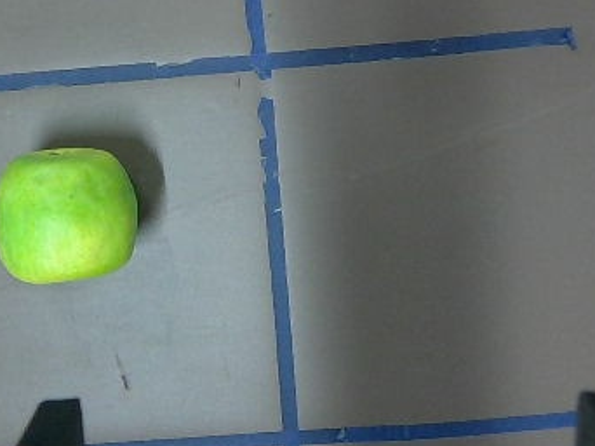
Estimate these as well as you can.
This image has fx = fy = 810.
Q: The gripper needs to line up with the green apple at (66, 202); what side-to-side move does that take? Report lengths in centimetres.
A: left 11.7 centimetres
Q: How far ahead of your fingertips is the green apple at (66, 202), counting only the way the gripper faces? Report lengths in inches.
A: 10.3 inches
